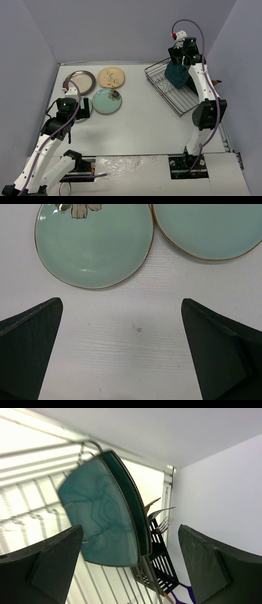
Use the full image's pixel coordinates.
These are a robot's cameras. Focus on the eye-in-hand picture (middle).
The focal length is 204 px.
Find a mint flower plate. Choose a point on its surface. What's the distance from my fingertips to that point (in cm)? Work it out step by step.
Where the fingertips would meet: pixel (121, 302), depth ≈ 14.9 cm
Mint flower plate: pixel (94, 231), depth ≈ 34.5 cm
Ahead = object depth − fingertip depth = 34.5 − 14.9 = 19.6 cm
Right of the fingertips ≈ -5.4 cm
Down from the fingertips ≈ -9.7 cm
Total distance = √(ahead² + right² + down²) = √(19.6² + (-5.4)² + (-9.7)²) = 22.5 cm
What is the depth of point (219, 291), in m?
0.328
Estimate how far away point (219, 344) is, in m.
0.089
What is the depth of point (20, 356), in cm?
9.3
